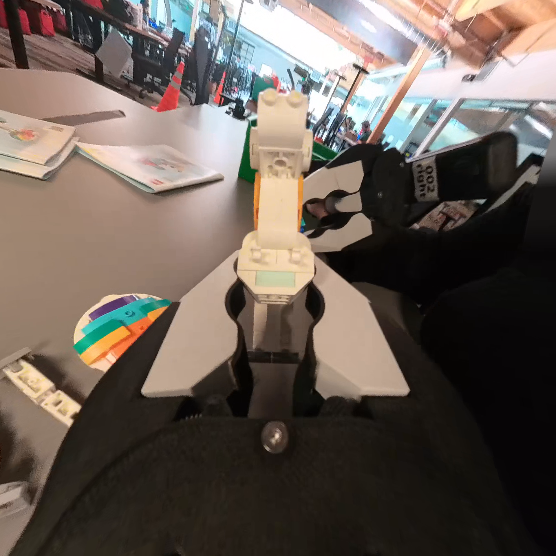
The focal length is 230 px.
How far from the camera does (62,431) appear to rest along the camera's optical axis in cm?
11.4

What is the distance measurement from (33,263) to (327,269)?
0.208 meters

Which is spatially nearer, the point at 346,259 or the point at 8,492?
the point at 8,492

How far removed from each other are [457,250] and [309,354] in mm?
379

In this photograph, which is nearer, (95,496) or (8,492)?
(95,496)

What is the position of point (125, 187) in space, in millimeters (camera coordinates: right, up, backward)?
(-186, 110, -284)

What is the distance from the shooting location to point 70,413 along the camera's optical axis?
0.114 meters

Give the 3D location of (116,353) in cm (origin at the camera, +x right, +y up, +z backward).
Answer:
(-9.8, -4.6, -14.2)

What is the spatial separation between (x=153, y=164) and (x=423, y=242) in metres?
0.433

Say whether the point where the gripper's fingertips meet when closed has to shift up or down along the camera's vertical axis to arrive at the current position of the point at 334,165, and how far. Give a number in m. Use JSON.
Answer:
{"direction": "up", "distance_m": 0.080}

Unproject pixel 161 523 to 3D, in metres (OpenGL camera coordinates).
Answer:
(-0.019, -0.041, -0.039)

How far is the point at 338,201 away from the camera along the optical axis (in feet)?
0.757

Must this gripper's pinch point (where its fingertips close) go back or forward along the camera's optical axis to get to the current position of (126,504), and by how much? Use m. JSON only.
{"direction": "back", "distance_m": 0.111}

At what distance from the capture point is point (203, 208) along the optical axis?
0.324m

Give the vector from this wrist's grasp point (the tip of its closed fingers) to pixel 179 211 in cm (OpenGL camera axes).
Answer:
(-12.5, 6.9, -14.2)

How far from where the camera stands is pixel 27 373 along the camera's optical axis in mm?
115

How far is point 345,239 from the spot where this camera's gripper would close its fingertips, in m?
0.091

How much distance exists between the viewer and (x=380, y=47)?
446.9 cm

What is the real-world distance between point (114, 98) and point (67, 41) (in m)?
6.061

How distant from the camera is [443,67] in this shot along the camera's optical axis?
4.721m

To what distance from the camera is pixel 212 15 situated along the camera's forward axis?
4.551 meters

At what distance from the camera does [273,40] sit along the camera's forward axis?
4.771 metres

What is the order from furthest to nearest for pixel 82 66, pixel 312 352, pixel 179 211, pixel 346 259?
pixel 82 66 > pixel 346 259 > pixel 179 211 > pixel 312 352

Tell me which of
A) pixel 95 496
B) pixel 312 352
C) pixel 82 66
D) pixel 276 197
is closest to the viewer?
pixel 95 496

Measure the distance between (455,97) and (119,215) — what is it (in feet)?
21.533

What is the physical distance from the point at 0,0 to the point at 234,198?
5.631 meters

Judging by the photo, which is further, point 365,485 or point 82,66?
point 82,66
